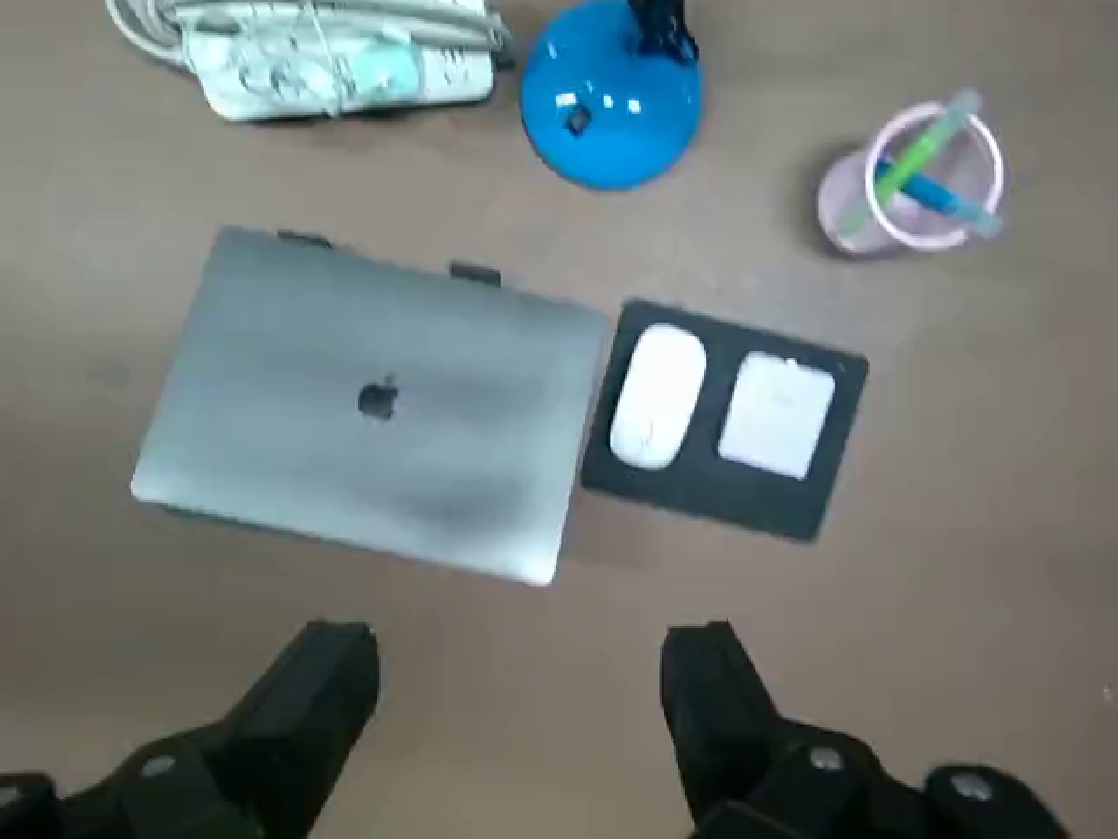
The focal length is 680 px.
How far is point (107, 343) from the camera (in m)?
0.550
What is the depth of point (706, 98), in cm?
52.3
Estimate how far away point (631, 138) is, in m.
0.515
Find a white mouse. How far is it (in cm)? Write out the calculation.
Pixel: (666, 374)
Edges: (636, 467), (680, 329)
Apparent size = √((680 − 636)² + (467 − 329)²) = 145 px
True size ≈ 11.5 cm
Depth = focal length × true size / apparent size = 680 × 11.5 / 145 = 53.9 cm
